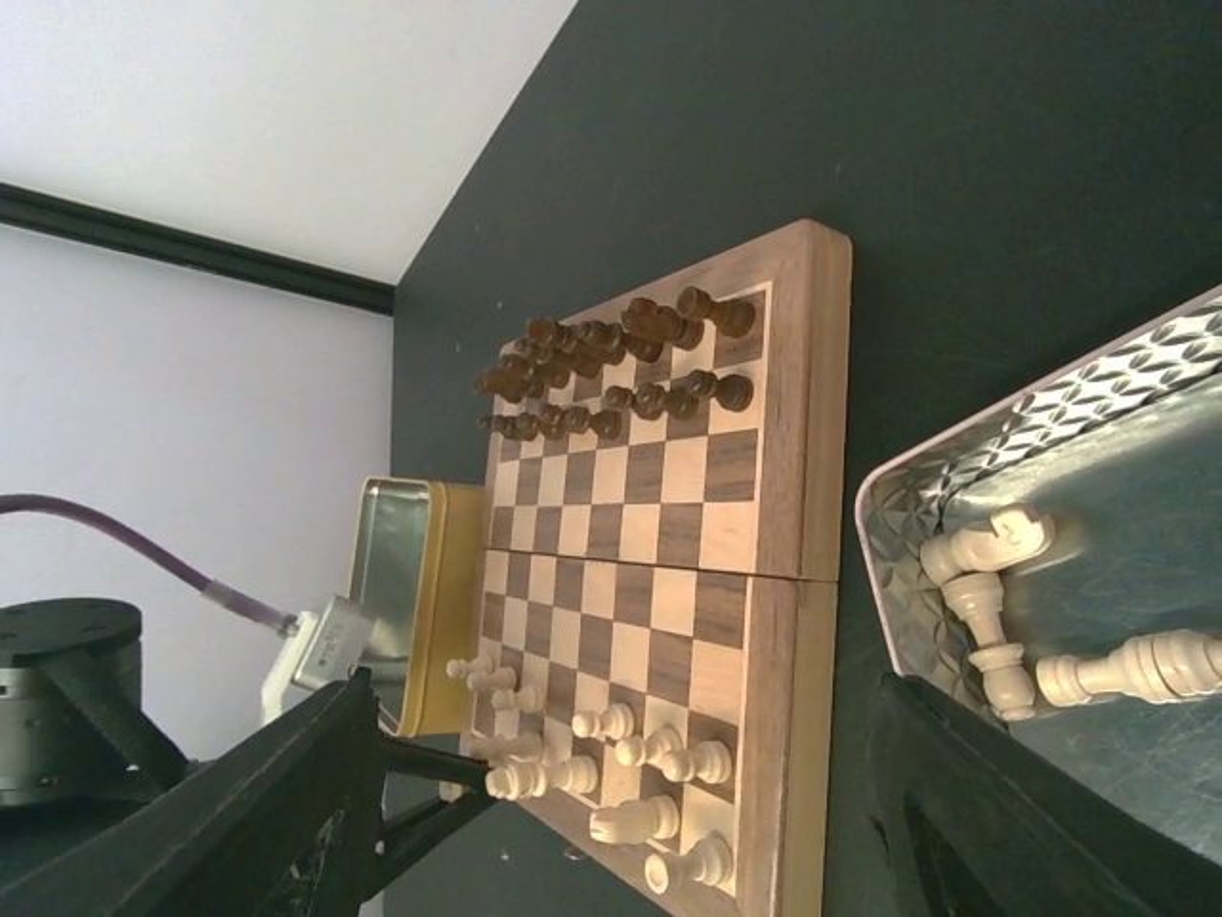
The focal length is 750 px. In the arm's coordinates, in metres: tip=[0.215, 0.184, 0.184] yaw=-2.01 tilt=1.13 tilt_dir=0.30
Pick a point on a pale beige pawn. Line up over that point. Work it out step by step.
Pale beige pawn: at (707, 864)
Spot straight below the gripper: (1167, 695)
Offset right in the picture ≈ -0.156 m
Offset up in the picture ≈ -0.063 m
Picture right, in the arm's axes = (cos(yaw), sin(yaw)) = (cos(-2.01), sin(-2.01)) = (-0.425, -0.905)
Picture up, in the arm's axes = (-sin(yaw), cos(yaw)) = (0.905, -0.425)
Move = offset right × picture right + offset up × picture up = -0.156 × (-0.425, -0.905) + (-0.063) × (0.905, -0.425) = (0.009, 0.168) m
New position = tip + move = (0.215, 0.184) + (0.009, 0.168) = (0.224, 0.352) m
Length of the move = √(0.009² + 0.168²) = 0.168 m
Lined up to begin with (within 0.02 m)? 0.168 ≥ 0.02, so no
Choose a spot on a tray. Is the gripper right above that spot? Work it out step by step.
Tray: at (1110, 444)
Spot straight below the gripper: (1167, 695)
Offset right in the picture ≈ -0.005 m
Offset up in the picture ≈ 0.068 m
Picture right, in the arm's axes = (cos(yaw), sin(yaw)) = (cos(-2.01), sin(-2.01)) = (-0.425, -0.905)
Picture up, in the arm's axes = (-sin(yaw), cos(yaw)) = (0.905, -0.425)
Move = offset right × picture right + offset up × picture up = -0.005 × (-0.425, -0.905) + 0.068 × (0.905, -0.425) = (0.064, -0.024) m
New position = tip + move = (0.215, 0.184) + (0.064, -0.024) = (0.279, 0.160) m
Length of the move = √(0.064² + (-0.024)²) = 0.068 m
Lined up (within 0.02 m)? 0.068 ≥ 0.02, so no
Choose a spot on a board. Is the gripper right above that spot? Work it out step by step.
Board: at (659, 572)
Spot straight below the gripper: (1167, 695)
Offset right in the picture ≈ -0.189 m
Offset up in the picture ≈ 0.052 m
Picture right, in the arm's axes = (cos(yaw), sin(yaw)) = (cos(-2.01), sin(-2.01)) = (-0.425, -0.905)
Picture up, in the arm's axes = (-sin(yaw), cos(yaw)) = (0.905, -0.425)
Move = offset right × picture right + offset up × picture up = -0.189 × (-0.425, -0.905) + 0.052 × (0.905, -0.425) = (0.127, 0.149) m
New position = tip + move = (0.215, 0.184) + (0.127, 0.149) = (0.342, 0.333) m
Length of the move = √(0.127² + 0.149²) = 0.196 m
Lined up (within 0.02 m)? 0.196 ≥ 0.02, so no
